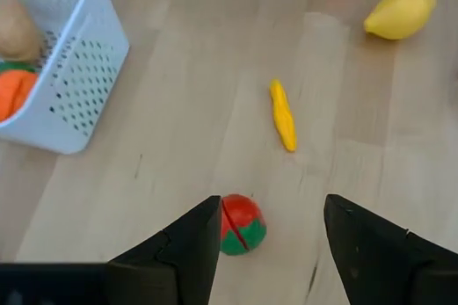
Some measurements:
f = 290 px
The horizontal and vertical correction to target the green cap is 11 mm left and 49 mm down.
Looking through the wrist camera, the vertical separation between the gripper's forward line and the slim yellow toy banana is 8 mm up.
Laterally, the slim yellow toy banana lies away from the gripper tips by 26 mm right.
